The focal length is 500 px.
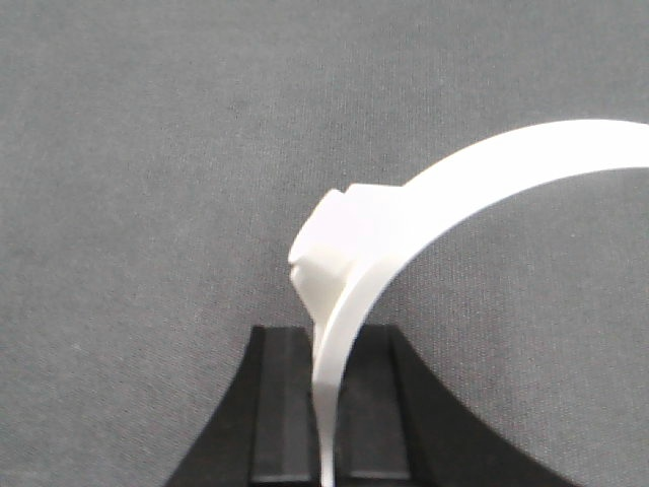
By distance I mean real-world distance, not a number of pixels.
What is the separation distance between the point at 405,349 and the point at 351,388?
0.014 metres

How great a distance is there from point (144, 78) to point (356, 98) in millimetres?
150

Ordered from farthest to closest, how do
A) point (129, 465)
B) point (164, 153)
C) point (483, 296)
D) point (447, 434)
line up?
point (164, 153) > point (483, 296) > point (129, 465) > point (447, 434)

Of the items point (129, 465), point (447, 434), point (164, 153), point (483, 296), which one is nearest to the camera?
point (447, 434)

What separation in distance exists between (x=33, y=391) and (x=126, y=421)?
0.055 meters

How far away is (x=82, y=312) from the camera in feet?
0.944

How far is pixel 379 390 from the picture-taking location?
3.56 inches

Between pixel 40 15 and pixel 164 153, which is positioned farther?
pixel 40 15

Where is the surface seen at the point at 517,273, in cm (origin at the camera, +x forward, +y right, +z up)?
(29.5, 11.3, -2.6)

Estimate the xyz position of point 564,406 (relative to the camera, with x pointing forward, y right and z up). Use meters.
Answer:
(0.267, 0.126, -0.094)

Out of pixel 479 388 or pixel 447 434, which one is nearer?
pixel 447 434

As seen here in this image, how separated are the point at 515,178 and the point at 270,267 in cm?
21.9

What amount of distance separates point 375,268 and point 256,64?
0.978 ft

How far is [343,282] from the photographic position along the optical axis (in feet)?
0.304

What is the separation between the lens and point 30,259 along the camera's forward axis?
0.304 m

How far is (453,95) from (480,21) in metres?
0.067

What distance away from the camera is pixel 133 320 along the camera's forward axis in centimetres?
28.5

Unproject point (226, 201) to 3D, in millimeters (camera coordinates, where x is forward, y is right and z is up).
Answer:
(312, -61, 17)

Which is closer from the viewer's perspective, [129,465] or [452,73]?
[129,465]

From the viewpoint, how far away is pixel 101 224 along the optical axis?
12.25 inches

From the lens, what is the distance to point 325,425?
3.84 inches

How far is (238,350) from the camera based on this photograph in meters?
0.279

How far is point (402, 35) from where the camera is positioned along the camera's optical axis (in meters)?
0.356
